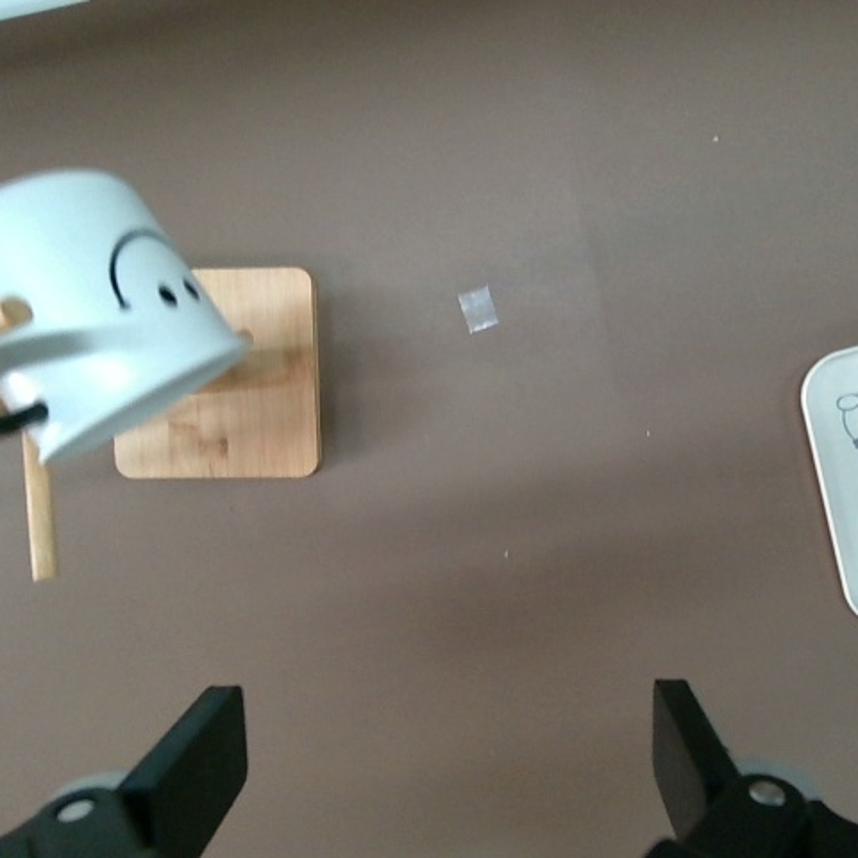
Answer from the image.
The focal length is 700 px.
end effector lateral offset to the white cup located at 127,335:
Left 13.3 cm
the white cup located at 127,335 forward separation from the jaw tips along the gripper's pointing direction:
11.0 cm
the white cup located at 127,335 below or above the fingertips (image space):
Above
